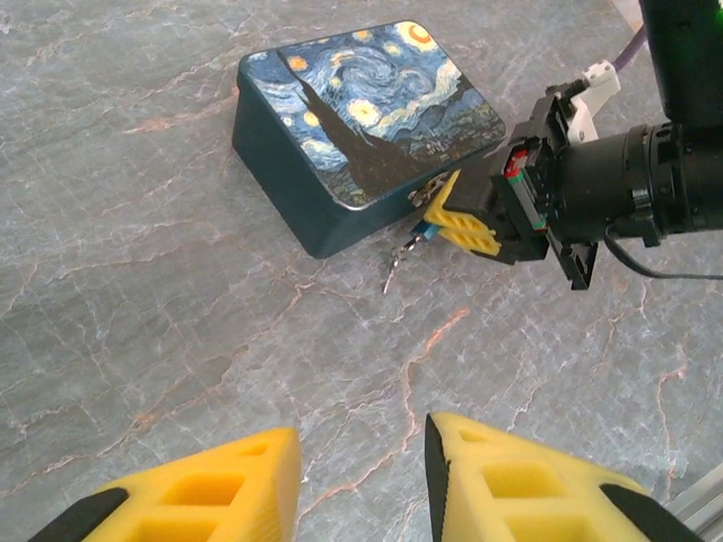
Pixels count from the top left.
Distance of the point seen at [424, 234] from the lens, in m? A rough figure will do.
0.31 m.
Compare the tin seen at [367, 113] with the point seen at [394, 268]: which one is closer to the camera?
The tin.
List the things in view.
A decorated box with a metal latch, a black robot arm with yellow fingers, a small blue and silver item, another pair of yellow gripper fingers and a grey marbled surface.
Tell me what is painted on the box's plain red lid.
The lid isn't plain red; it shows a mostly blue starry night scene.
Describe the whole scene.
A dark blue box with a swirling night-sky painting on its lid sits on a grey, marble-patterned surface. A black robot arm with yellow gripper fingers reaches in from the right to the front of the box, near its metal latch, with a small blue and silver item at its fingertips. Another pair of yellow gripper fingers shows along the bottom edge.
